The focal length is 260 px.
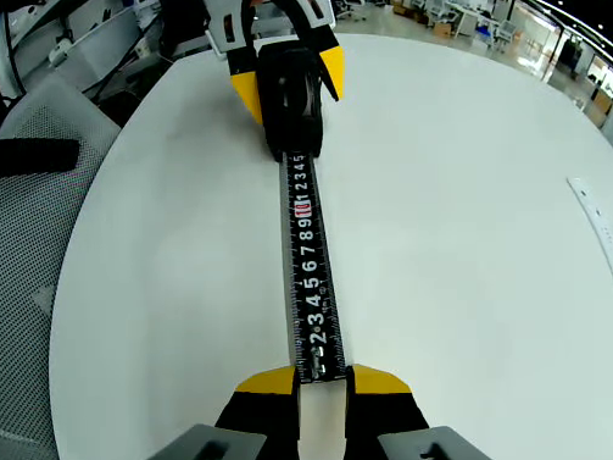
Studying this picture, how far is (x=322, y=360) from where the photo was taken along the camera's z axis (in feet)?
0.368

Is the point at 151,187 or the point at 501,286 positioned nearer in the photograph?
the point at 501,286

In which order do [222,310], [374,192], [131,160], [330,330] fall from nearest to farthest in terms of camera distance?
[330,330]
[222,310]
[374,192]
[131,160]

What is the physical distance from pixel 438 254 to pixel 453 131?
0.154m

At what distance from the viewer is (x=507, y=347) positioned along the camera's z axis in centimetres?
11.9

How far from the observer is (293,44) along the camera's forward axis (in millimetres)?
171

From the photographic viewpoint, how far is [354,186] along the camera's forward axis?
188 millimetres

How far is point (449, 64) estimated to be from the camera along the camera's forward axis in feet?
1.093

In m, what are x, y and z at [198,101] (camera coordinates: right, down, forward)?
(-0.136, -0.158, 0.272)

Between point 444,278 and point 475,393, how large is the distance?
0.080 meters

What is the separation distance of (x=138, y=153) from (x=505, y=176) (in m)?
0.381

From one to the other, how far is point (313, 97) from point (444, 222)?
0.134 meters

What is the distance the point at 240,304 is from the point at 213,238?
5.2 cm

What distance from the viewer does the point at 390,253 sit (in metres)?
0.159

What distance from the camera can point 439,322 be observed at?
13.4 centimetres

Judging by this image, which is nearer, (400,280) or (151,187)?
(400,280)

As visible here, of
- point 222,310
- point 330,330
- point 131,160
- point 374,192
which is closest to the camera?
point 330,330

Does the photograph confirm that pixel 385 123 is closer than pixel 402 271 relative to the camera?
No

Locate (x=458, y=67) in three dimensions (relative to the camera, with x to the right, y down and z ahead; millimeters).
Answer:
(261, -291, 329)

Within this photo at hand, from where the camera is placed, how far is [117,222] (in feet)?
0.602

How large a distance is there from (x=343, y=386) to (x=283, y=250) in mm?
89

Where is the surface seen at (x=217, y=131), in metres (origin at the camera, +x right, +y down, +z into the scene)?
(-0.089, -0.098, 0.233)

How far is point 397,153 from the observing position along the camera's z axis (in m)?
0.206
